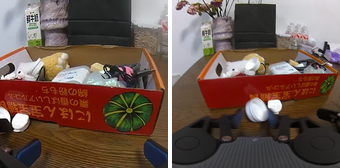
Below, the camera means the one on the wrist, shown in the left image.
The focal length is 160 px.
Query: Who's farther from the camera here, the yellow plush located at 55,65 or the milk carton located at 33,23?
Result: milk carton
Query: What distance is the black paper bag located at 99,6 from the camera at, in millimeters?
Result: 563
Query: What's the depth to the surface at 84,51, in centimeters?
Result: 39.7
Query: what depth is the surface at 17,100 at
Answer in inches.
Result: 8.5
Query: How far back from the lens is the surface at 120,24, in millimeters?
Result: 564
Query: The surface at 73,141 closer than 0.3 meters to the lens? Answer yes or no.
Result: yes
